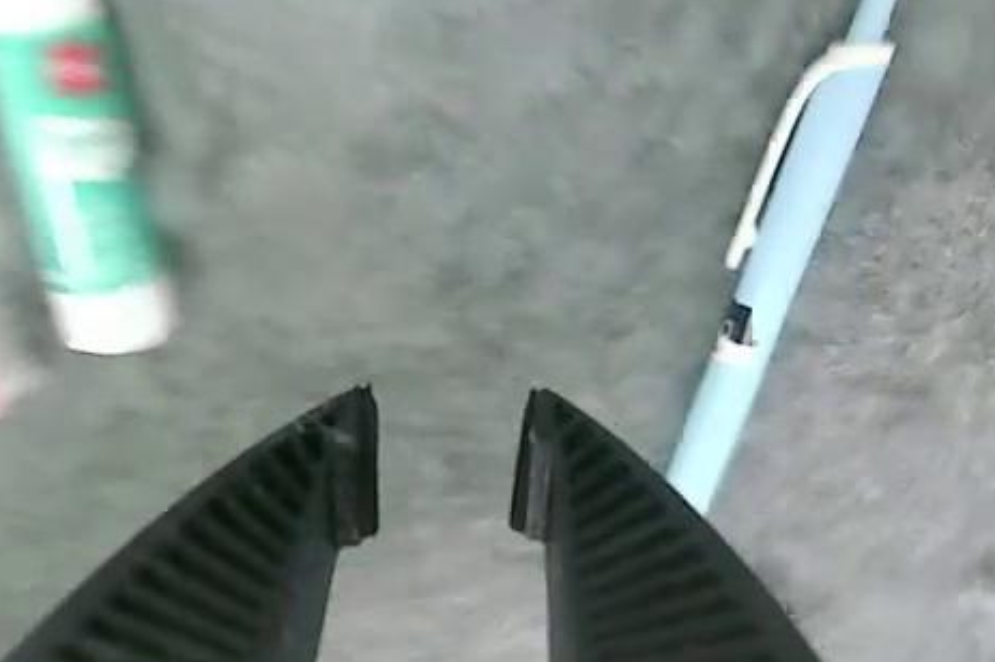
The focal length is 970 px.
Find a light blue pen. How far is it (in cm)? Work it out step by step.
Pixel: (776, 250)
Edges: (740, 223), (812, 252)
Span in pixels = √((812 − 740)² + (252 − 223)²) = 78 px
Real span ≈ 1.5 cm
Depth = focal length × real span / span in pixels = 970 × 1.5 / 78 = 18.7 cm
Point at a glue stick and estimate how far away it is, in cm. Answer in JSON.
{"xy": [46, 110], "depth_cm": 16.8}
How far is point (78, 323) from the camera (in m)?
0.19
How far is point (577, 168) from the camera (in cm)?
19.2
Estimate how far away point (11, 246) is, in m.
0.20
